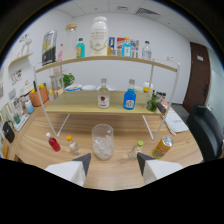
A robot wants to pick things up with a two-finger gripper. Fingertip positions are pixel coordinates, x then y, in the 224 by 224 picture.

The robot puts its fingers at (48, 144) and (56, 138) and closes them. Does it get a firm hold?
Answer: Yes

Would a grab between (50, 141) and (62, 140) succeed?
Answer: No

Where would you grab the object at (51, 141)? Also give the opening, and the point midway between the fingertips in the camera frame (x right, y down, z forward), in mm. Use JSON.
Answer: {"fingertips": [[47, 142], [54, 137]], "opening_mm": 41, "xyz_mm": [-238, 108, 269]}

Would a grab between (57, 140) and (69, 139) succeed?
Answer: No

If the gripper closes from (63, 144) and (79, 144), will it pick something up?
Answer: Yes

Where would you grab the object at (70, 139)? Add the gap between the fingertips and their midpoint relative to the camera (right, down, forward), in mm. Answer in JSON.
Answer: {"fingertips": [[63, 144], [80, 142]], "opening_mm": 66, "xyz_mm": [-143, 110, 271]}

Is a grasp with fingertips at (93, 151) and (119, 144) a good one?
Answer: No

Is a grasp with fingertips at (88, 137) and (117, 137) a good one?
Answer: Yes

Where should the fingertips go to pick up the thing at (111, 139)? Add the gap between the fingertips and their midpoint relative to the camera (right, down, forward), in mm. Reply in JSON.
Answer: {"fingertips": [[89, 137], [116, 136]], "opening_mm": 83, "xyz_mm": [-27, 76, 258]}

